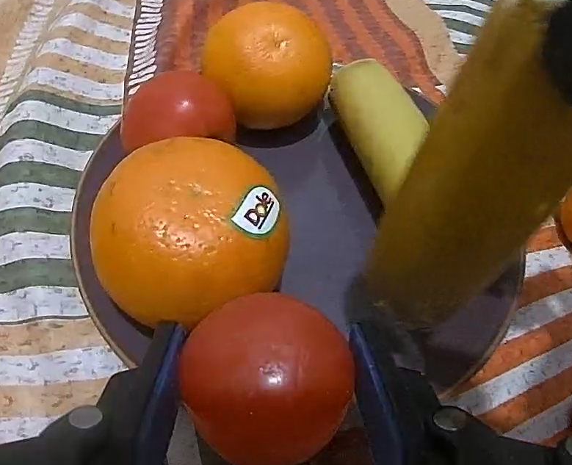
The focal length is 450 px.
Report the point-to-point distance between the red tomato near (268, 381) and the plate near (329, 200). Just about 11.9 centimeters.
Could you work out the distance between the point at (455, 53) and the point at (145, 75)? My estimate is 20.5 centimeters.
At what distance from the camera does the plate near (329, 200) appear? Depth: 20.2 centimeters.
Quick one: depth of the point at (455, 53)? Close to 28.0 centimeters.
